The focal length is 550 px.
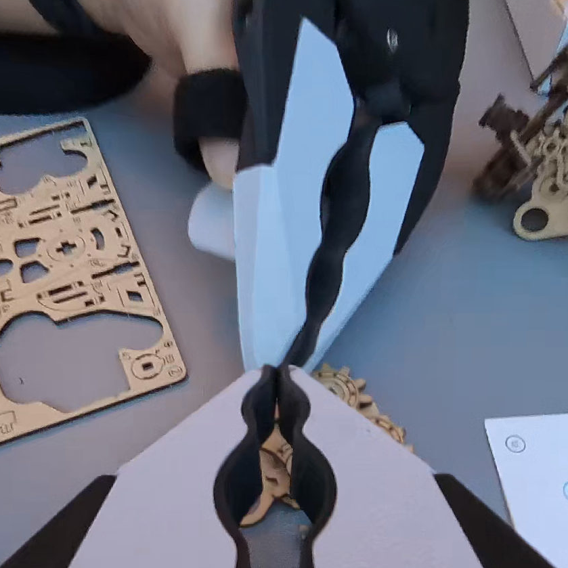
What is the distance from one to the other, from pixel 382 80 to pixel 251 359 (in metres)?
0.100

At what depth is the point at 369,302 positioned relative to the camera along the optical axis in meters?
0.218

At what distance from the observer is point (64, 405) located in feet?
0.615

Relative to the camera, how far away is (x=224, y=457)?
0.311 ft

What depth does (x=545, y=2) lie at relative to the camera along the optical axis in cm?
30.6

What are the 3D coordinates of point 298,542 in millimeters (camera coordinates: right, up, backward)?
(4, -80, -154)

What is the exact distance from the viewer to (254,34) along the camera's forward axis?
160 millimetres

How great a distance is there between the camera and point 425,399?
188 mm

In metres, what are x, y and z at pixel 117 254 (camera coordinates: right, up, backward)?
(-0.070, 0.008, -0.233)

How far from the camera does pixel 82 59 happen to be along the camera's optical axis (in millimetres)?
297

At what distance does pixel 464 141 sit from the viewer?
0.933 ft

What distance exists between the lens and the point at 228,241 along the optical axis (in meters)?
0.187

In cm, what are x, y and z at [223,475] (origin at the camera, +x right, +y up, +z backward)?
(-1.1, -3.4, -9.1)
